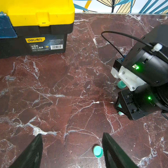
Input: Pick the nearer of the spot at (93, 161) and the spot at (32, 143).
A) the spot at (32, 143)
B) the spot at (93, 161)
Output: A
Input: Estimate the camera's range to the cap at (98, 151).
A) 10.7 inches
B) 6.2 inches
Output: A
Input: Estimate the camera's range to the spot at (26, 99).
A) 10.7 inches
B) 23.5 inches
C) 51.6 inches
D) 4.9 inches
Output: A
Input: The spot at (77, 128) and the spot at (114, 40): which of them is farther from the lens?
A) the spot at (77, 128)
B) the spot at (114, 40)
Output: B
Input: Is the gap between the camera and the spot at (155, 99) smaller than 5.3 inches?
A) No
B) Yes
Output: A
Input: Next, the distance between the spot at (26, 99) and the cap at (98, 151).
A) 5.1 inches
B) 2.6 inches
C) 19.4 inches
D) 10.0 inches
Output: D
